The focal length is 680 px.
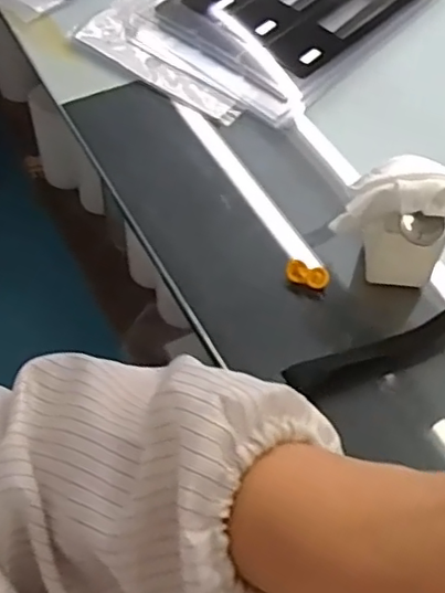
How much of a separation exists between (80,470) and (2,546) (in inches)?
1.87

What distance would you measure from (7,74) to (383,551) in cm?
172.8

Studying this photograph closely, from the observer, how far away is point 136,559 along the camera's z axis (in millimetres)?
226

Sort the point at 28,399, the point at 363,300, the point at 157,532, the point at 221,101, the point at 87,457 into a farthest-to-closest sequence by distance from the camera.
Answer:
the point at 221,101, the point at 363,300, the point at 28,399, the point at 87,457, the point at 157,532

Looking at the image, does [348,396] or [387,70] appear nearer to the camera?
[348,396]

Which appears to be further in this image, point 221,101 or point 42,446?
point 221,101

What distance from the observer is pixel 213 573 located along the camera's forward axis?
20.6 centimetres

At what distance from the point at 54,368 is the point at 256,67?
0.527m

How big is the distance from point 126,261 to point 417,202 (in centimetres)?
94.9

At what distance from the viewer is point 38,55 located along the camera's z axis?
2.435 ft

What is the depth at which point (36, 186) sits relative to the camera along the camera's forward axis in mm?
1479

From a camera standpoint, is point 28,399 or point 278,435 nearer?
point 278,435

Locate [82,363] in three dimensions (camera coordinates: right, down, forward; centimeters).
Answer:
(-5.9, 2.8, 29.2)

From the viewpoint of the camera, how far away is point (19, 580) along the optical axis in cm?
27.6

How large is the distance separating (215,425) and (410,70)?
2.186 feet

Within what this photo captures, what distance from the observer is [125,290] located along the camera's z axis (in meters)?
1.395

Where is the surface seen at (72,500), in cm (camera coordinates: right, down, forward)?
(-5.3, 7.1, 24.5)

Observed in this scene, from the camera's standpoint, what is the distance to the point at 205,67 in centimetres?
72.9

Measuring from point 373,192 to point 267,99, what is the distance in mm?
237

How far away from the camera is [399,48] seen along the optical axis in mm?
758

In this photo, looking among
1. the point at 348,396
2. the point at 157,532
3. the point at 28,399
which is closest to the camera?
the point at 157,532

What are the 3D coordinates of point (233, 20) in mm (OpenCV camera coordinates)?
(13, -320, 765)

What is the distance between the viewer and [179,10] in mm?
784
